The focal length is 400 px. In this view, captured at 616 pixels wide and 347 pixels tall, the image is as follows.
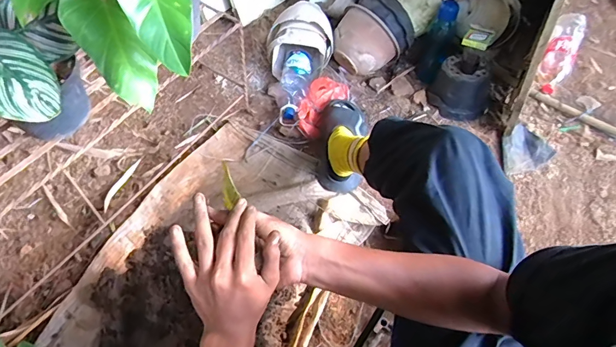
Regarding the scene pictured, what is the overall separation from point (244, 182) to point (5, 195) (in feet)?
1.959

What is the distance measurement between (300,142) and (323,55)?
0.271 m

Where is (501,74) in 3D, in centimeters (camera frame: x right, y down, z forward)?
(60.9, -31.2, 124.2)

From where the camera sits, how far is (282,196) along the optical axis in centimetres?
96.9

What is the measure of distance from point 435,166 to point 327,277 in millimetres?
221

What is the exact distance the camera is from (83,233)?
929 mm

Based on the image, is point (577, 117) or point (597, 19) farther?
point (597, 19)

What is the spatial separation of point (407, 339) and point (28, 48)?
2.272ft

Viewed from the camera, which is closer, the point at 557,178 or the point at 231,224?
the point at 231,224

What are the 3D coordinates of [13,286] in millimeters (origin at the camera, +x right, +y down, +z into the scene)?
(-636, 244, 853)

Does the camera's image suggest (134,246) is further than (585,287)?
Yes

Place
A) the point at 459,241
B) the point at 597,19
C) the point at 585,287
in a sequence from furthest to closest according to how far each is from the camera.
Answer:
the point at 597,19
the point at 459,241
the point at 585,287

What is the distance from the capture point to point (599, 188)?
0.996 m

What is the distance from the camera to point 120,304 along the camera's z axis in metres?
0.798

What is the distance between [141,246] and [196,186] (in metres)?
0.187

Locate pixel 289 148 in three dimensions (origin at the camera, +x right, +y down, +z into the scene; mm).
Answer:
(-50, -68, 1080)

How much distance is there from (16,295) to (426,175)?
0.875 meters

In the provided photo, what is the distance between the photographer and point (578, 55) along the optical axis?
4.025 feet

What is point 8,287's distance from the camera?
33.59 inches

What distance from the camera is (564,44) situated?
1187 mm

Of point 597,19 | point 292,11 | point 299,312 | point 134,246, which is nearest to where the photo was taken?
point 299,312

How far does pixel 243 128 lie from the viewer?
1122mm

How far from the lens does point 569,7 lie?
138.7 cm
